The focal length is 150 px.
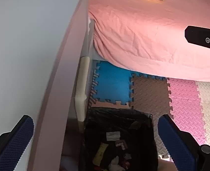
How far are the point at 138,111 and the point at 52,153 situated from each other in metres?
0.57

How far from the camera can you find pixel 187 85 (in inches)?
43.93

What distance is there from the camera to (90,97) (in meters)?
1.00

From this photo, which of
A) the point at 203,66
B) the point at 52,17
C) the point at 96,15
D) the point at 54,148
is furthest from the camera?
the point at 203,66

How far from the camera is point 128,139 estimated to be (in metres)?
0.83

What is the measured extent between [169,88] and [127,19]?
61.7 centimetres

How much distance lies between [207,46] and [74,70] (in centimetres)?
28.3

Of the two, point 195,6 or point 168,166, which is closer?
point 168,166

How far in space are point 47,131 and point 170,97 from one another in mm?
1027

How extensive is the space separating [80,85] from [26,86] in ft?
1.25

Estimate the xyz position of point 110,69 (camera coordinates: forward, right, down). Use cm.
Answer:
(113.8, 4.0, -11.6)

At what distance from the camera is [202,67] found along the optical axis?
96.7cm

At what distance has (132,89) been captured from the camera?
1.06 m

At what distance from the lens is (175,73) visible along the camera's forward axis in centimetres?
103.7

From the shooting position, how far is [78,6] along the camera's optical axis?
11.05 inches

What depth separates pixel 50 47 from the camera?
0.20 metres

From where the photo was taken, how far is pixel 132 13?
0.77 meters

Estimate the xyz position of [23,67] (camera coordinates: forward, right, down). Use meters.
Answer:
(0.172, -0.102, -0.021)

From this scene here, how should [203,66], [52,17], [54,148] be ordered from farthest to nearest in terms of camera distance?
[203,66] > [52,17] > [54,148]

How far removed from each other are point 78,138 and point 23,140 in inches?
32.04

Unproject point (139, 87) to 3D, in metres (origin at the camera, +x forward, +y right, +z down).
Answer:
(1.070, 0.247, 0.017)

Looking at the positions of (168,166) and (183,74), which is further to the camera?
(183,74)
